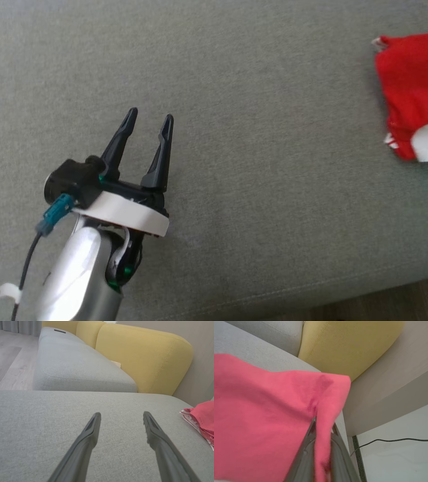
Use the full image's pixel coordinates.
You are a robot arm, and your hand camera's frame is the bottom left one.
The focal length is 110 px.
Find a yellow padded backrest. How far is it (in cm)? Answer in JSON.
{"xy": [145, 358], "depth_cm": 72.3}
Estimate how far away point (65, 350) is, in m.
0.713
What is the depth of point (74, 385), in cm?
49.3
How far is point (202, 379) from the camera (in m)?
0.722
